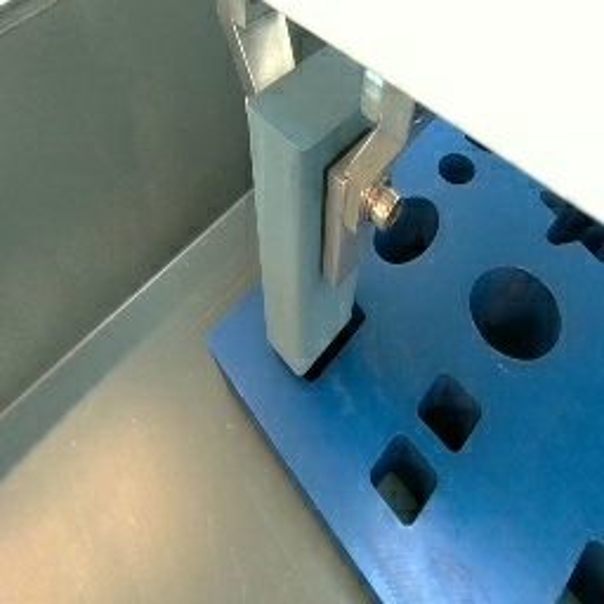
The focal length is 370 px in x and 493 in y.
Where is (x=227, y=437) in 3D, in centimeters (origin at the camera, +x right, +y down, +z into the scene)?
(-4.2, 6.4, 23.0)

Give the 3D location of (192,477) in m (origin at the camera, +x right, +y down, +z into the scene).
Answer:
(-0.062, 0.080, 0.222)

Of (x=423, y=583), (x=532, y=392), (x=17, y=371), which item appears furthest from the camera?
(x=17, y=371)

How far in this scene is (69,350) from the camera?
0.891ft

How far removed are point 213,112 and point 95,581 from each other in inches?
9.67

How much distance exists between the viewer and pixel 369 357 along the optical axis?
0.187 m

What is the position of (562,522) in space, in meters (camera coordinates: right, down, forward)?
(0.107, 0.066, 0.146)

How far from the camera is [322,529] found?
0.202 metres

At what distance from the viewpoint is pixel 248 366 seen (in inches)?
7.62

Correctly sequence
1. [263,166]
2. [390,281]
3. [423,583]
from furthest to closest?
[390,281] → [423,583] → [263,166]

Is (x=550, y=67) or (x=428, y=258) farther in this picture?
(x=428, y=258)

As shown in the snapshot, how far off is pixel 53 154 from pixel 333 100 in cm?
20.3

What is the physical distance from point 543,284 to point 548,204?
52 mm

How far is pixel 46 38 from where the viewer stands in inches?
8.27

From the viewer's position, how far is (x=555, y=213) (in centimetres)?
21.7

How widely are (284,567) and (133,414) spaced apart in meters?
0.124

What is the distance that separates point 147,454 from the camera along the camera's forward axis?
9.14 inches

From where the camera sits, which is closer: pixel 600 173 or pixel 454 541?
pixel 600 173

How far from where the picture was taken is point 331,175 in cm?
11.3

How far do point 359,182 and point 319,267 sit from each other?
3.8 cm

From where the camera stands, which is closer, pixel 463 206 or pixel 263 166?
pixel 263 166

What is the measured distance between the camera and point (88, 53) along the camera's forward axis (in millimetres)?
224

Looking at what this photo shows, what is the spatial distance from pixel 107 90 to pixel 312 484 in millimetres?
221
